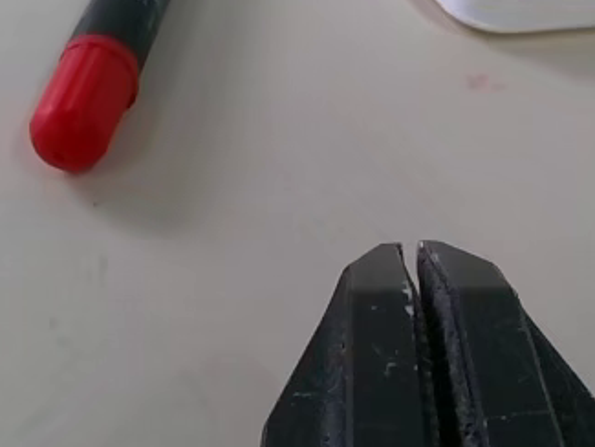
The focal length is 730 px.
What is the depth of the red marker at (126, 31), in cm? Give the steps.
Actual span ~ 1.7 cm
Edges: (84, 12), (152, 43)
Span in pixels = sqrt((152 - 84)**2 + (43 - 12)**2) = 75 px
Depth = focal length * actual span / span in pixels = 730 * 1.7 / 75 = 16.5 cm
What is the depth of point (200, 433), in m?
0.118
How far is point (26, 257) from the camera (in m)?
0.137
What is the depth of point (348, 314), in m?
0.075
